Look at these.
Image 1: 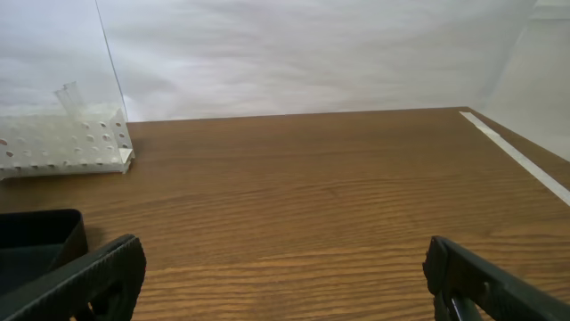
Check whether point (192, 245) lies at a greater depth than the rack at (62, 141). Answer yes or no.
no
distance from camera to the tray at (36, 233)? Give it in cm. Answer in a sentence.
I'd estimate 31.3cm.
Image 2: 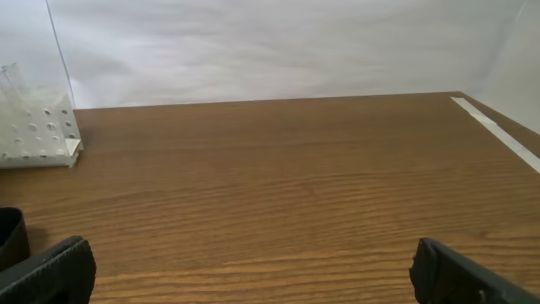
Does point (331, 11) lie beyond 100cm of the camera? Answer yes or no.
no
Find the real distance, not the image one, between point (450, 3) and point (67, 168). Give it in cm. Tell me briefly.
Roughly 70.1cm in a straight line.
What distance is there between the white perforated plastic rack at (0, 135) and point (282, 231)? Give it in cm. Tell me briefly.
Around 36.9cm, point to point.
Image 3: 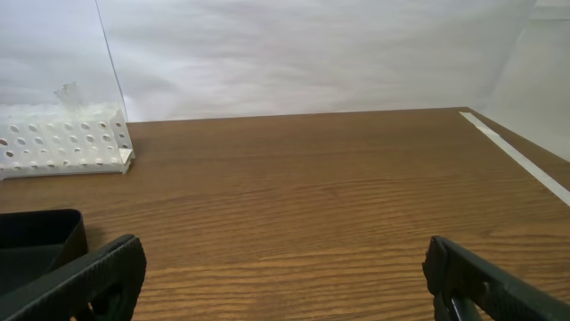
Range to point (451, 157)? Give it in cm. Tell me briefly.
Maybe 50.5cm.
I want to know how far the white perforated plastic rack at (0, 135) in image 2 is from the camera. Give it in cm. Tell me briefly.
Somewhere near 39.4cm.
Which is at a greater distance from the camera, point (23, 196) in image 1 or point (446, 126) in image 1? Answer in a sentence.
Point (446, 126) in image 1 sits farther back.
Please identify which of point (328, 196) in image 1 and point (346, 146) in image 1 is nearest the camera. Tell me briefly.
Point (328, 196) in image 1, by the look of it.
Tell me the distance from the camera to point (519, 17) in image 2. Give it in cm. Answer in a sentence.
It's roughly 66.2cm from the lens.
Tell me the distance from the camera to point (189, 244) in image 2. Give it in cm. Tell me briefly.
Depth: 32.8cm.
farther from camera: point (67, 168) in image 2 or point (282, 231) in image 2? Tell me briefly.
Point (67, 168) in image 2, I'd say.
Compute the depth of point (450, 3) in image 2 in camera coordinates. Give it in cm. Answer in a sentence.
Point (450, 3) in image 2 sits about 62.6cm away.
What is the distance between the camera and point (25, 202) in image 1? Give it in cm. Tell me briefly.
Depth: 38.4cm.
